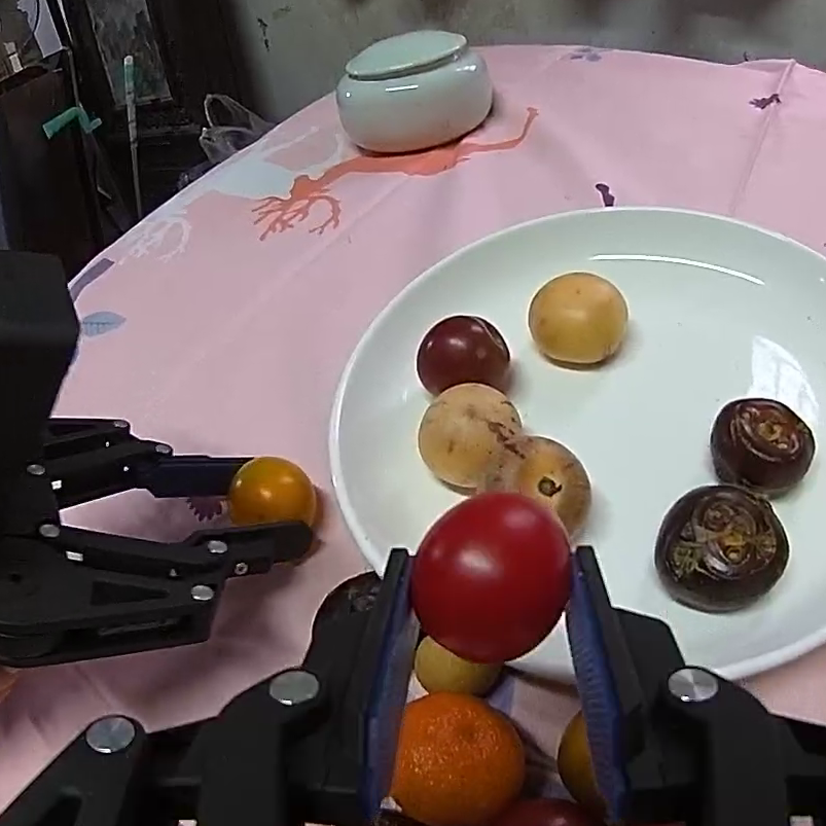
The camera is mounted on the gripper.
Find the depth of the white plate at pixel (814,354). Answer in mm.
Around 273mm.
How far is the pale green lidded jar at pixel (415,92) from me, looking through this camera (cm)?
Its depth is about 47.0cm.
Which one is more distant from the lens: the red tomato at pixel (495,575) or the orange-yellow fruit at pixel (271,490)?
I'd go with the orange-yellow fruit.
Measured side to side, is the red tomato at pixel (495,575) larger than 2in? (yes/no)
no
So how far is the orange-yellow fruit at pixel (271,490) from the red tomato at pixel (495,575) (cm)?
About 16.8cm apart.
